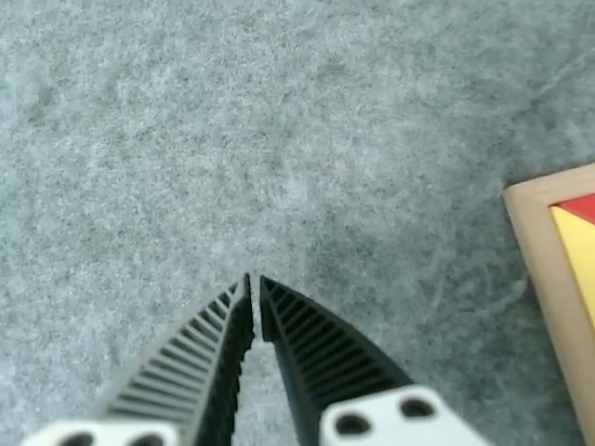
Euclidean distance the surface at x=349, y=381 to the surface at x=451, y=268: 7.6 cm
the surface at x=451, y=268 camera distance: 14.4 cm
range to the surface at x=485, y=143: 14.6 cm
depth to the surface at x=226, y=107: 17.2 cm
